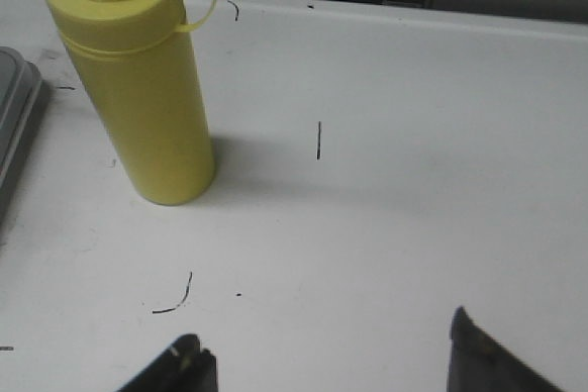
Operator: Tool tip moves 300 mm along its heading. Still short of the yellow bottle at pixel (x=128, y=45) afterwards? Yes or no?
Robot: No
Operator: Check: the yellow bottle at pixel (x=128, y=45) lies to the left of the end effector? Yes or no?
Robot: Yes
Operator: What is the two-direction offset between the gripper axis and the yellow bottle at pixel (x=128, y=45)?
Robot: 94 mm to the left and 69 mm up
